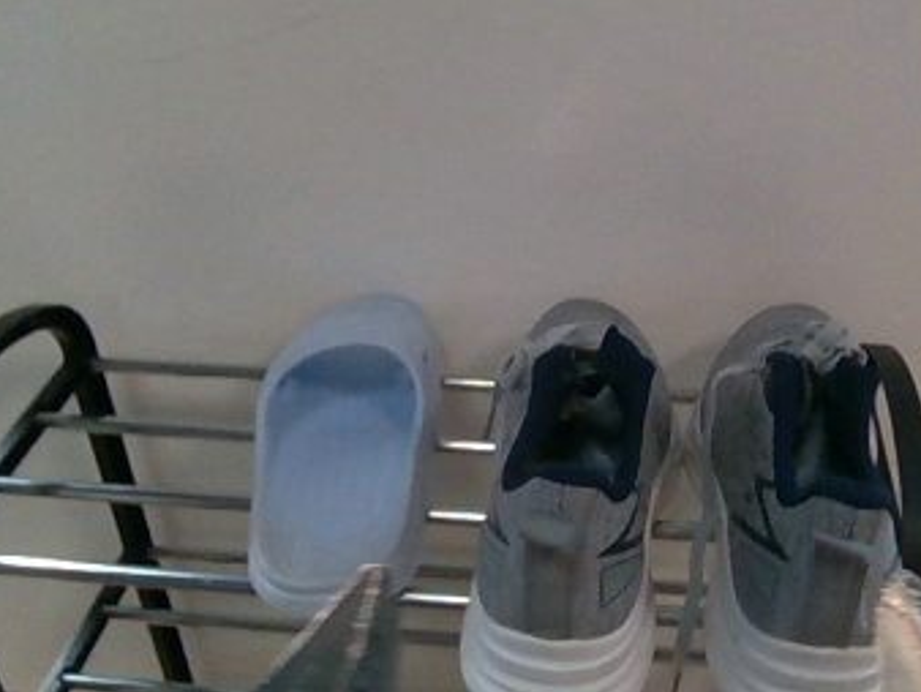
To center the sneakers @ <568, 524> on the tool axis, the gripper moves 0.1 in left and 7.3 in down.
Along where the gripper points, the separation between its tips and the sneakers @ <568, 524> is 9.6 in.
